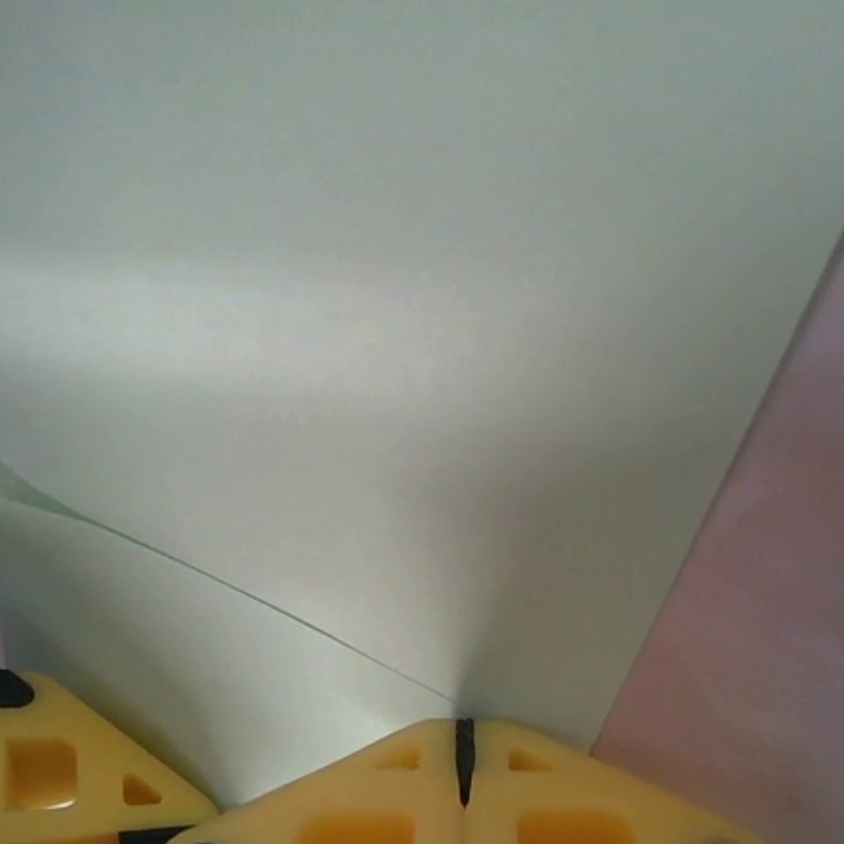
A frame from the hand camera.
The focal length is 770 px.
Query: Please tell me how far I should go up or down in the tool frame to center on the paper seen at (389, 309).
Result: 2 inches up.
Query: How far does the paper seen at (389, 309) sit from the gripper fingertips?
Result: 2 inches.
